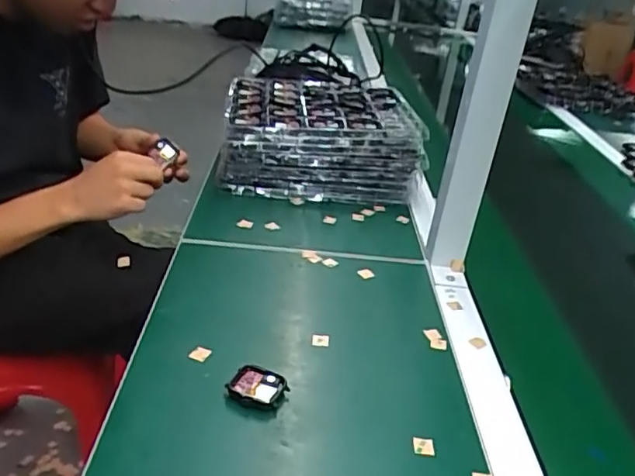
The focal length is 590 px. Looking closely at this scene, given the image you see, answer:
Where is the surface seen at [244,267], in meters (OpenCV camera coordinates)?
(-0.084, 0.034, 0.684)

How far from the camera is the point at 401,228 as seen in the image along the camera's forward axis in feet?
2.677

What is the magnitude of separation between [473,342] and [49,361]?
70.1 cm

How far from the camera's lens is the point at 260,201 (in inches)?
32.37

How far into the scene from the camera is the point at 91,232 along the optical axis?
92.1cm

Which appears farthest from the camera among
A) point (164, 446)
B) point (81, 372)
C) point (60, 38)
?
point (81, 372)

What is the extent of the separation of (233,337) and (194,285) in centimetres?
10.4

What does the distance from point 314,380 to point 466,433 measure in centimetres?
13.7

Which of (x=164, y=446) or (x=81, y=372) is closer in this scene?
(x=164, y=446)

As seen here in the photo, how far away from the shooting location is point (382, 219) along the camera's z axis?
2.688 feet

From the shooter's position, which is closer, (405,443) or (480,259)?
(405,443)

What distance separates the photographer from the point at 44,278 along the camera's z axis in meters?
0.845

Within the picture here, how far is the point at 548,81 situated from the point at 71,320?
1342 millimetres

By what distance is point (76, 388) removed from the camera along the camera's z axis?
0.968 meters

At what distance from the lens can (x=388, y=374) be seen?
1.801ft

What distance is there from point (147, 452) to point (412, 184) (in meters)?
0.541

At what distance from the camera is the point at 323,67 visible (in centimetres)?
121.0

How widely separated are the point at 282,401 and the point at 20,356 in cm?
64.8

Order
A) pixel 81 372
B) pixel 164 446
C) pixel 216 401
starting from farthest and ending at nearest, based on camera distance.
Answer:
pixel 81 372 > pixel 216 401 > pixel 164 446

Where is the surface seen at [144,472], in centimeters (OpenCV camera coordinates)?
(-12.5, 17.0, 42.7)

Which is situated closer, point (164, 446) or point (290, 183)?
point (164, 446)

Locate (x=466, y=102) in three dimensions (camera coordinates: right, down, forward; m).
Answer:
(0.165, -0.149, 0.652)

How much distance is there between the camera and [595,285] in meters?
1.445
